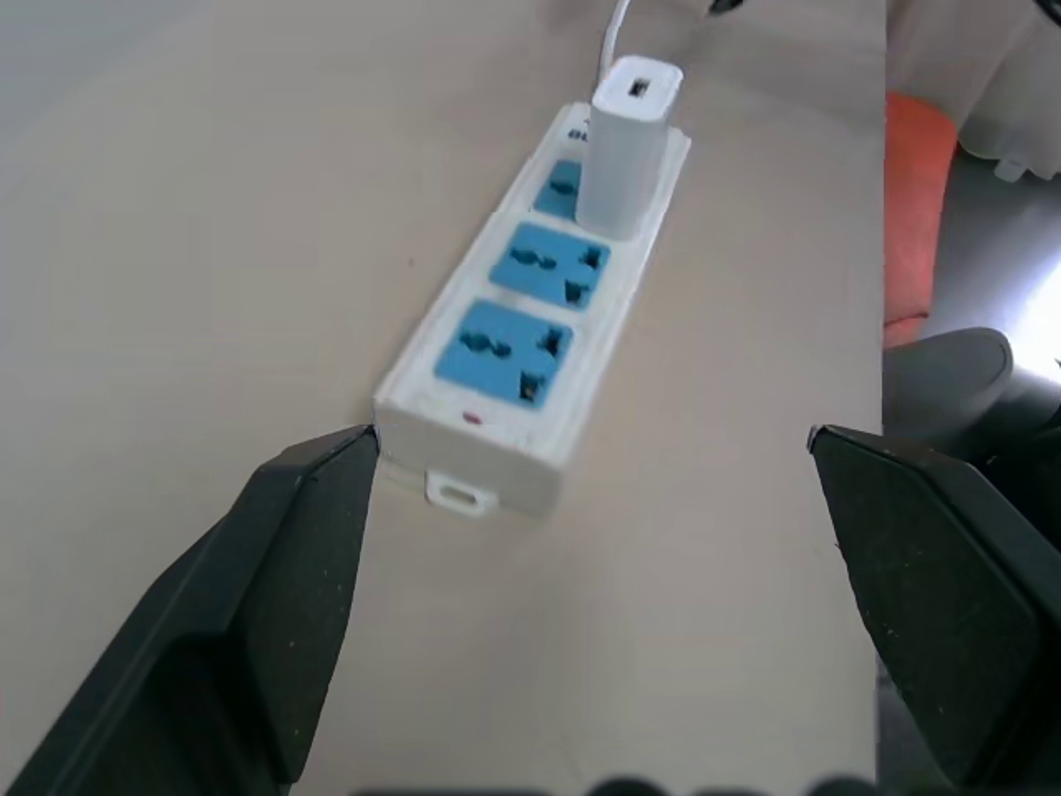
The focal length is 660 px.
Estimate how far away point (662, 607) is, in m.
0.187
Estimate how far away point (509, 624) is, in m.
0.178
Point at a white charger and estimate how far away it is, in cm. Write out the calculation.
Location: (627, 148)
Opposite edges: (604, 235), (645, 57)
Apparent size = sqrt((645 - 604)**2 + (235 - 57)**2) = 183 px
True size ~ 5.7 cm
Depth = focal length * true size / apparent size = 660 * 5.7 / 183 = 20.6 cm
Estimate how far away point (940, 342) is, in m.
0.403
